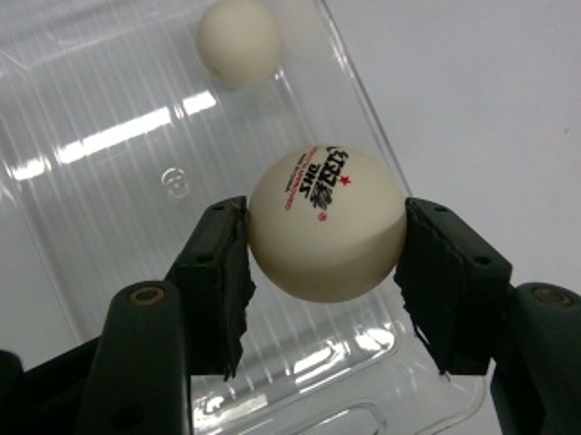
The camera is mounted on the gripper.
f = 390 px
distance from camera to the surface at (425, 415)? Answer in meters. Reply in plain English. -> The camera sees the surface at (425, 415) at a depth of 0.211 meters.
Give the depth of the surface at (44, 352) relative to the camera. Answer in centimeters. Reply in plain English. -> Along the camera's viewing axis, the surface at (44, 352) is 19.3 centimeters out.
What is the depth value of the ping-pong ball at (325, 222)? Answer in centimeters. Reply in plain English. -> The ping-pong ball at (325, 222) sits 9.0 centimeters from the camera.
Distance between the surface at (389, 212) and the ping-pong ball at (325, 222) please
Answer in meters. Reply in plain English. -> From the surface at (389, 212) to the ping-pong ball at (325, 222) it is 0.017 meters.
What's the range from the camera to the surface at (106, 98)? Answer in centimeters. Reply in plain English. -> Measured from the camera, the surface at (106, 98) is 20.0 centimeters away.
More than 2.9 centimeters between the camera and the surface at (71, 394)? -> Yes.
